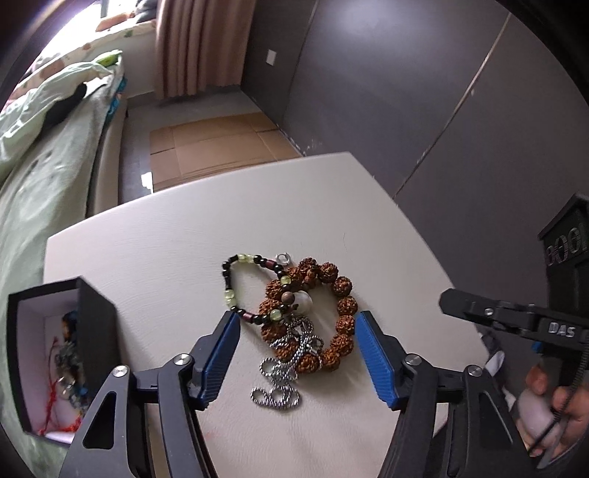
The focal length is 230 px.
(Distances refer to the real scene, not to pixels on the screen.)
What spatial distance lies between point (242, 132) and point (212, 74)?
62.3 centimetres

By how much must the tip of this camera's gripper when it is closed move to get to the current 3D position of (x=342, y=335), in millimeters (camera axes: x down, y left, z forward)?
(29, -37, 38)

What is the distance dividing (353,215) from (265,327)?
0.161 metres

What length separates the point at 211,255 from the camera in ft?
0.622

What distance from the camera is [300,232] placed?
223 mm

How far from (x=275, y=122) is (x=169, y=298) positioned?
1.209 meters

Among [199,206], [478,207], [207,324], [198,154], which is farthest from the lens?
[198,154]

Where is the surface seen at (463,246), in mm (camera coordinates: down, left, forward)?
(-23, -455, 494)

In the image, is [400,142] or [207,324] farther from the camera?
[400,142]

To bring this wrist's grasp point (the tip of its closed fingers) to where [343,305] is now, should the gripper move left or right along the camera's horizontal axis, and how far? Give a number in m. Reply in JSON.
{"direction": "right", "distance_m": 0.040}

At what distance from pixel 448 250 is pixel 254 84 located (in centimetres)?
140.9

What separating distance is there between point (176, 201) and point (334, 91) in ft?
2.546

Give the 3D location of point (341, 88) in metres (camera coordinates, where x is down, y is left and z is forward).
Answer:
(-0.603, -0.164, 0.644)

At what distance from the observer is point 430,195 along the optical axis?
1.774 feet

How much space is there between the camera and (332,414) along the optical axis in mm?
145

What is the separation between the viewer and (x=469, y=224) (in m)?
0.458

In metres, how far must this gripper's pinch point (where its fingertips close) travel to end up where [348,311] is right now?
0.068

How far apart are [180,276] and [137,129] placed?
1300 mm

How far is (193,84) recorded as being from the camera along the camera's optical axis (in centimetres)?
101.2

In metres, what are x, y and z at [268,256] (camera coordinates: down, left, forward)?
(0.001, 0.025, 0.202)

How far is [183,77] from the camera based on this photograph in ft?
3.060

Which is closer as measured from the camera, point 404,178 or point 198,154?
point 404,178

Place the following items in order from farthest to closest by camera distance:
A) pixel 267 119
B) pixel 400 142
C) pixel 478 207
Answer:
pixel 267 119
pixel 400 142
pixel 478 207

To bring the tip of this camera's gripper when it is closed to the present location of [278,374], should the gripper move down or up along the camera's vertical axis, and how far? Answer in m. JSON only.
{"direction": "down", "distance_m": 0.055}

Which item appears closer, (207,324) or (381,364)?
(381,364)

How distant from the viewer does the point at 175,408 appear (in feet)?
0.151

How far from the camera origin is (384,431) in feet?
0.459
